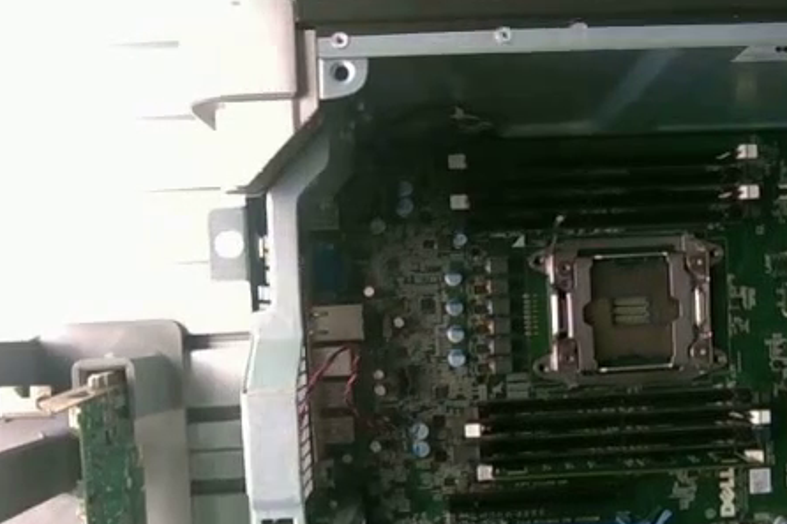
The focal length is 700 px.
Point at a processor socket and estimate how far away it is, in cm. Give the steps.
Location: (629, 300)
Edges: (552, 314), (710, 306)
Size in pixels = sqrt((710 - 552)^2 + (314 - 306)^2) = 158 px
Physical size: about 8.3 cm
Depth = focal length * physical size / size in pixels = 700 * 8.3 / 158 = 36.8 cm
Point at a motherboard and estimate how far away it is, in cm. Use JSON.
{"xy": [597, 381], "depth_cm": 36.2}
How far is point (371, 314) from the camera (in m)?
0.36
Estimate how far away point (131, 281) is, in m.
0.38
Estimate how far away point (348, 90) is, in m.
0.21
